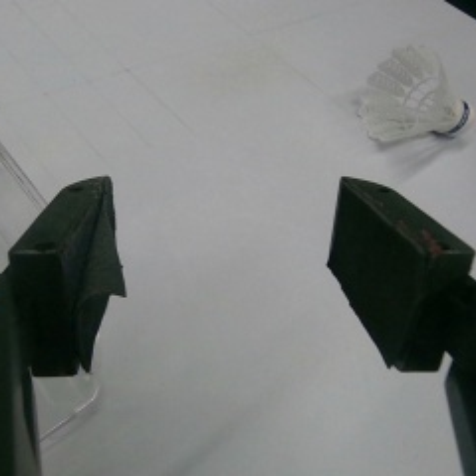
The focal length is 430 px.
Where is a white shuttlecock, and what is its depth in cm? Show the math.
Position in the image: (413, 106)
Opposite edges: (409, 46), (417, 133)
Span in pixels = sqrt((417 - 409)^2 + (133 - 46)^2) = 87 px
True span ≈ 6.0 cm
Depth = focal length * true span / span in pixels = 430 * 6.0 / 87 = 29.7 cm
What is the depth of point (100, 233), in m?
0.10
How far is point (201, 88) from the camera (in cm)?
29.6
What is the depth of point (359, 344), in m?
0.20
